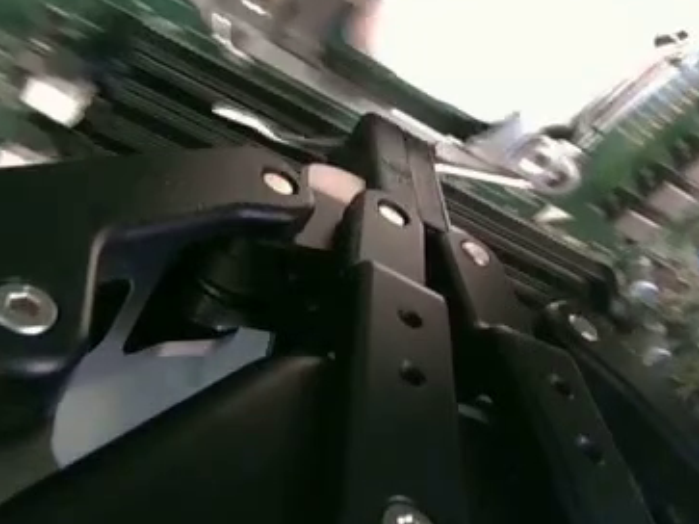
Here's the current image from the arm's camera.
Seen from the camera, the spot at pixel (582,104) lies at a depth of 15.9 centimetres.
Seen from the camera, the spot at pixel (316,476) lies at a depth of 7.3 centimetres.
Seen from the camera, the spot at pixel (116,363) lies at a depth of 9.9 centimetres.
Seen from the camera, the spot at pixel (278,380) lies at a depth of 8.3 centimetres.
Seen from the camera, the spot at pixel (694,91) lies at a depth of 16.2 centimetres.
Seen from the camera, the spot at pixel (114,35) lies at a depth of 14.2 centimetres.
